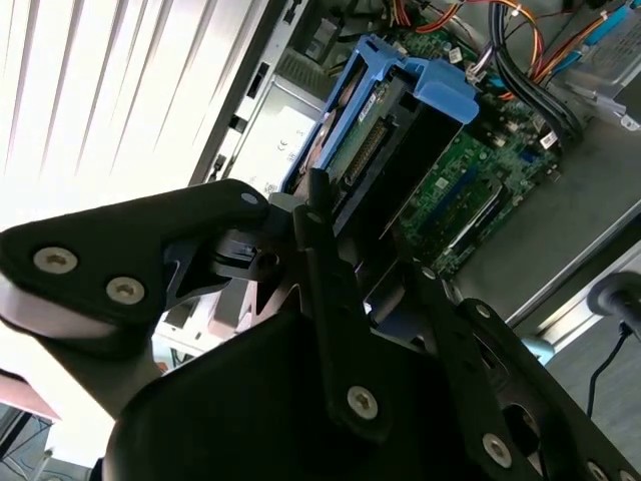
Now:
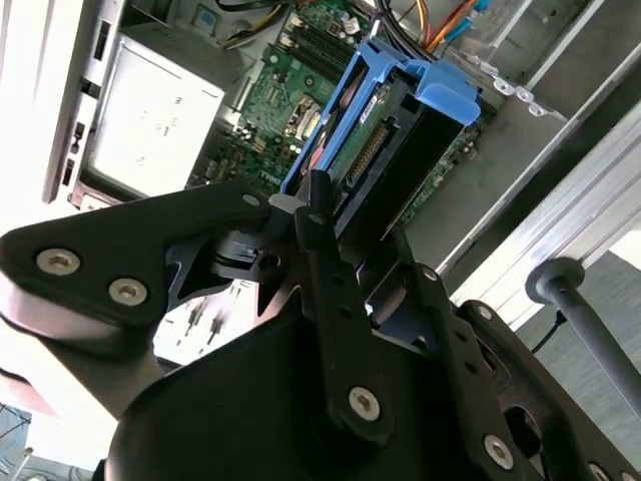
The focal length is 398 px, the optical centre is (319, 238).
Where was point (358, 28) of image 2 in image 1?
[460, 58]
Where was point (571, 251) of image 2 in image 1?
[635, 265]
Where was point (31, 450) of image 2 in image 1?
[50, 453]
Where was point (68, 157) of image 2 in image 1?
hidden
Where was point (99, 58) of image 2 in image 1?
[252, 96]
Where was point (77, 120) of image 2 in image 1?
[219, 153]
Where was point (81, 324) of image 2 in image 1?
on the gripper
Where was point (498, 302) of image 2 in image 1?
[559, 313]
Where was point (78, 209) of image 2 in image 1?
hidden
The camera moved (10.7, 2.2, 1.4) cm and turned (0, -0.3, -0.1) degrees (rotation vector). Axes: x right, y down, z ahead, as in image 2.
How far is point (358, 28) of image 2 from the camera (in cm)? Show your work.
In image 1: (460, 58)
Lens distortion: small
Corrected for the turn = (460, 58) rotated by (0, 0.3, 0.1) degrees = (463, 58)
Parallax in x = 463 - 358 = 105 px
Pixels from centre = 463 - 319 = 144 px
Depth = (focal length * move right - pixels from centre * move ahead) / parallax = (398 * 10.7 - 144 * 1.4) / 105 = (4258.6 - 201.6) / 105 = 4057 / 105 = 38.6 cm
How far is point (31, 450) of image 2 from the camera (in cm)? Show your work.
In image 1: (50, 453)
Lens distortion: small
Corrected for the turn = (50, 453) rotated by (0, 0.3, 0.1) degrees = (53, 452)
Parallax in x = 53 - 31 = 22 px
Pixels from centre = 53 - 319 = -266 px
Depth = (focal length * move right - pixels from centre * move ahead) / parallax = (398 * 10.7 - (-266) * 1.4) / 22 = (4258.6 - (-372.4)) / 22 = 4631 / 22 = 210.5 cm
